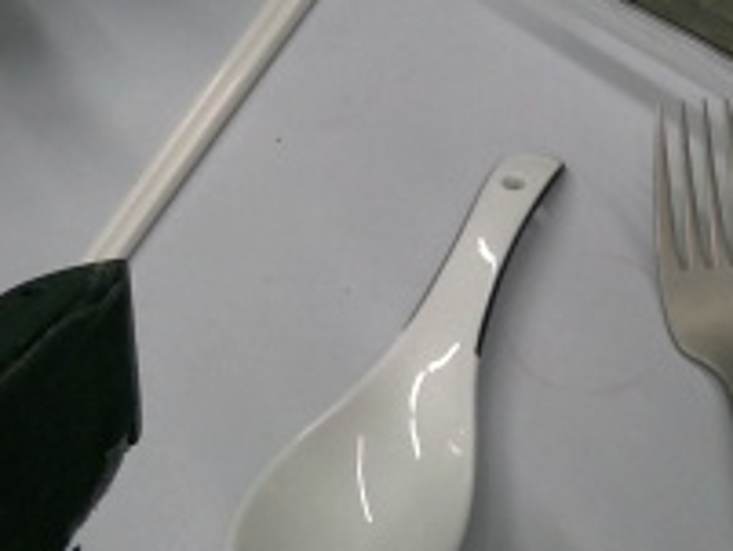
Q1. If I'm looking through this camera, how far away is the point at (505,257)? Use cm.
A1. 19.0 centimeters.

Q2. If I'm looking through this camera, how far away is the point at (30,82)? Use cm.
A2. 29.2 centimeters.

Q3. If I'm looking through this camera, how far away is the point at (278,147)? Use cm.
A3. 24.2 centimeters.

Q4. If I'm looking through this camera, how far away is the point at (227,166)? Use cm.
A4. 24.2 centimeters.

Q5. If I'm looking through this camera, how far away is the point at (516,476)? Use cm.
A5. 16.5 centimeters.

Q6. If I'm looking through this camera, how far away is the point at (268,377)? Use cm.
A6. 19.4 centimeters.

